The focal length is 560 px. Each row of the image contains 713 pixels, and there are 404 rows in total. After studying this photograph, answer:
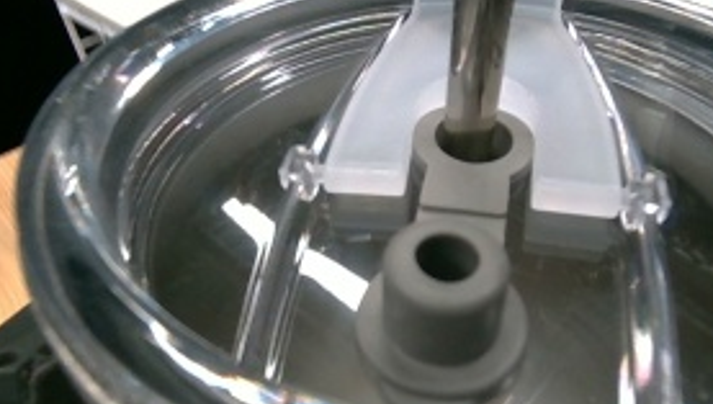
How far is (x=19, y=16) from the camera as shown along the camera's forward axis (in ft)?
4.339

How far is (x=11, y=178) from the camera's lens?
0.549m

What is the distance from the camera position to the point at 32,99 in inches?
56.44

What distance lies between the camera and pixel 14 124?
144.6 cm
